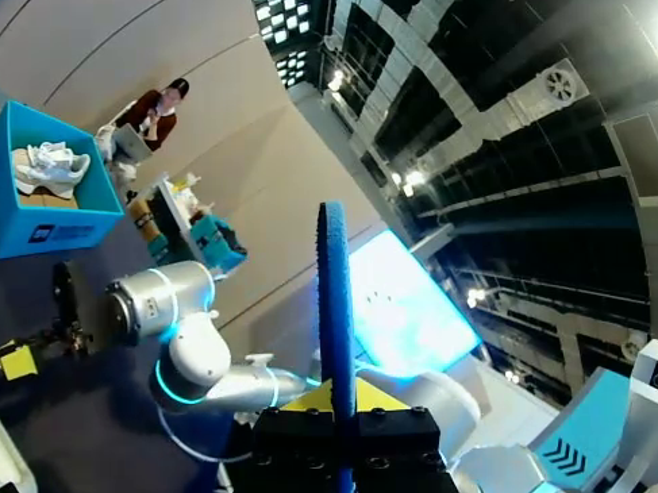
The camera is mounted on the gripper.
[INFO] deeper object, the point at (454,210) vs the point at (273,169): The point at (454,210)
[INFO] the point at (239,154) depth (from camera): 8.0 feet
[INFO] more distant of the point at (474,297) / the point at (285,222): The point at (474,297)
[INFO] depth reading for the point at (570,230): 11.8 feet
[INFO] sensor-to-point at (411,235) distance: 26.1 feet
